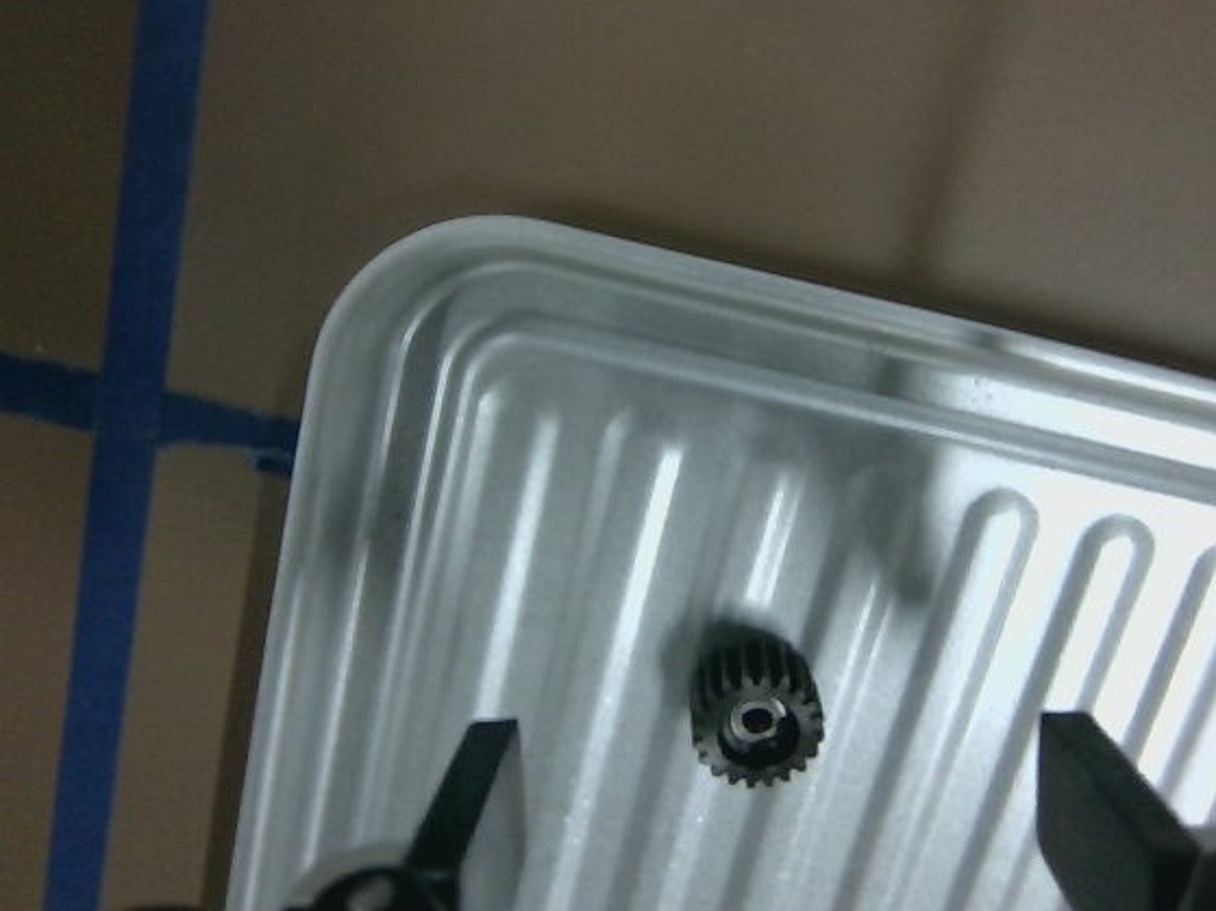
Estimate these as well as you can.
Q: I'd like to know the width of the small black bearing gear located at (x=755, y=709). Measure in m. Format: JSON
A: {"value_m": 0.021}
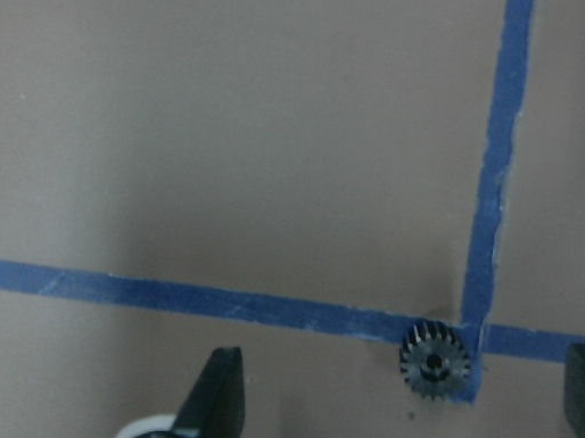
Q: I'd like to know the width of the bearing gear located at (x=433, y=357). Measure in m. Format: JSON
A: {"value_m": 0.022}
